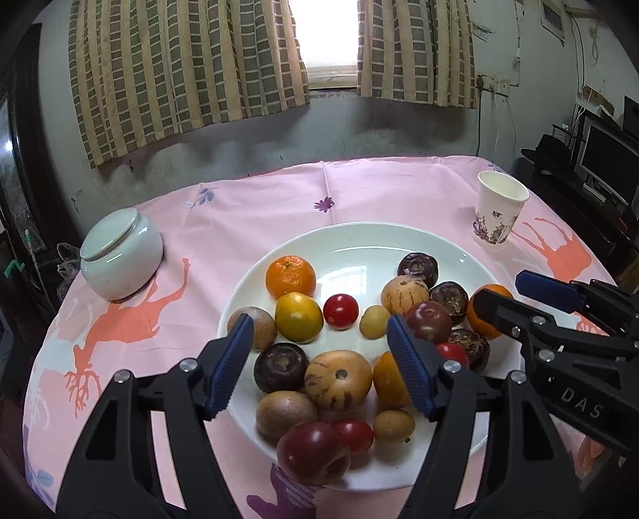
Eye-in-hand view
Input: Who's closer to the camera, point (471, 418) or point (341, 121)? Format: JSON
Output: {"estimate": "point (471, 418)"}
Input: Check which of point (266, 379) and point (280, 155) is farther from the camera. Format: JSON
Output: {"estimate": "point (280, 155)"}
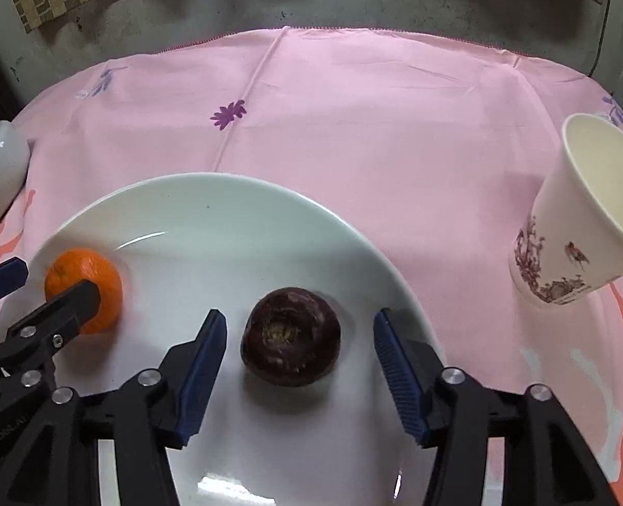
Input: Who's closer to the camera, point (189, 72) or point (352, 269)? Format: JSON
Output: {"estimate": "point (352, 269)"}
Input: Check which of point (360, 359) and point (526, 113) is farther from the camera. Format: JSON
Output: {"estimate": "point (526, 113)"}
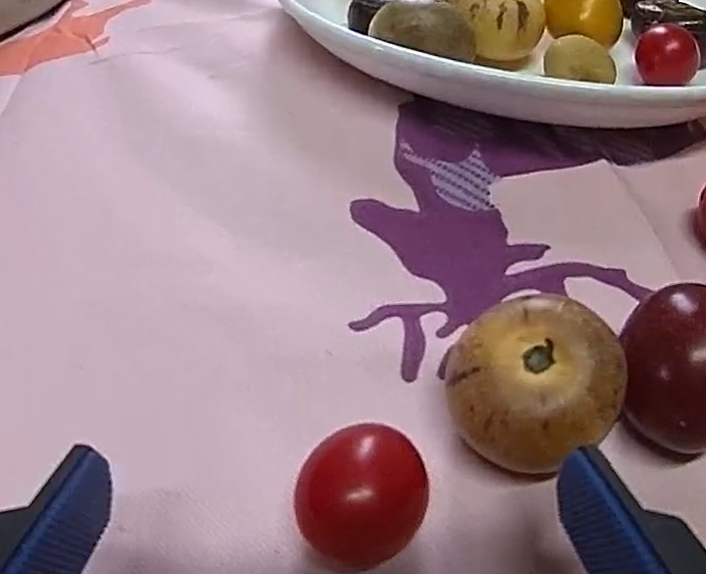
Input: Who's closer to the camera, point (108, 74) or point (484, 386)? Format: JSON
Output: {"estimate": "point (484, 386)"}
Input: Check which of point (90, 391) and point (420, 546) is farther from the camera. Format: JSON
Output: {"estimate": "point (90, 391)"}
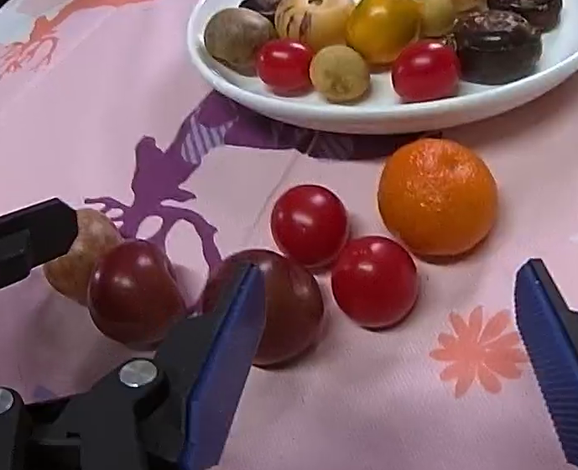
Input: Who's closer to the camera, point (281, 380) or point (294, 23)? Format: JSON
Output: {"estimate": "point (281, 380)"}
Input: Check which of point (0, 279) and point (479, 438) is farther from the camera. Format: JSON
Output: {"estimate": "point (479, 438)"}
